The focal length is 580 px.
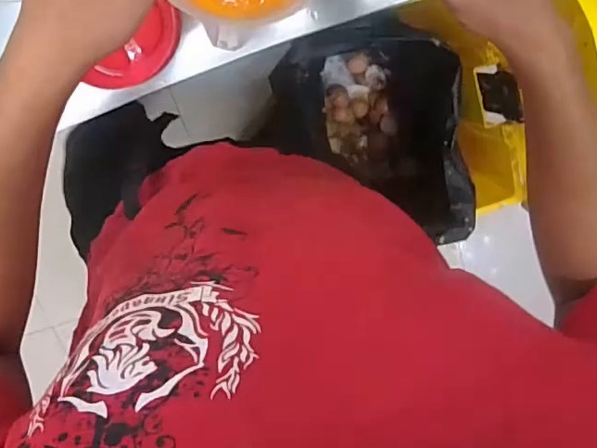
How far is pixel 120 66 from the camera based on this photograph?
0.577 m

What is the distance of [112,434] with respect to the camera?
0.692 feet

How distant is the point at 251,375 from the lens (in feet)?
0.793

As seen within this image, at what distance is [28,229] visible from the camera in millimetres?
330

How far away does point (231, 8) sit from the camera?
49.7 cm

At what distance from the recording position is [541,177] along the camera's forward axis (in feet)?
1.329
